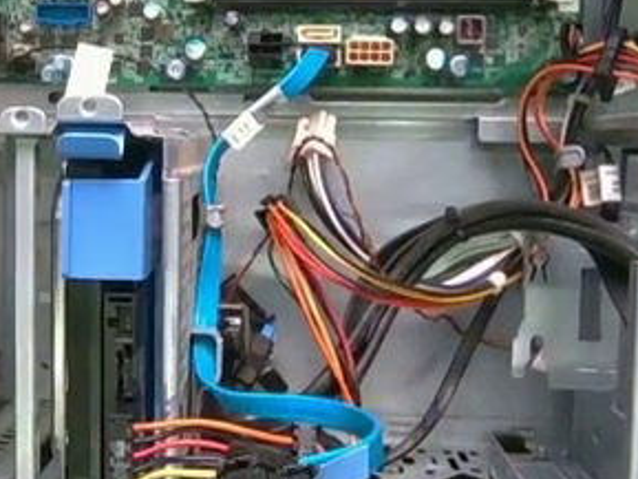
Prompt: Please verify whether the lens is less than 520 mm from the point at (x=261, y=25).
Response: Yep.

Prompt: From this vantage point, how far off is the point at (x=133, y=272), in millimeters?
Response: Roughly 226 mm.

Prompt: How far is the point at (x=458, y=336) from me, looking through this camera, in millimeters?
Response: Roughly 387 mm.

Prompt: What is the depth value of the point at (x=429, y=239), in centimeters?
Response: Roughly 32.8 cm.

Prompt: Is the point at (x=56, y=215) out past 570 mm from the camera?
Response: Nope.

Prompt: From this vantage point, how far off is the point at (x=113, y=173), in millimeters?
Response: Roughly 228 mm.

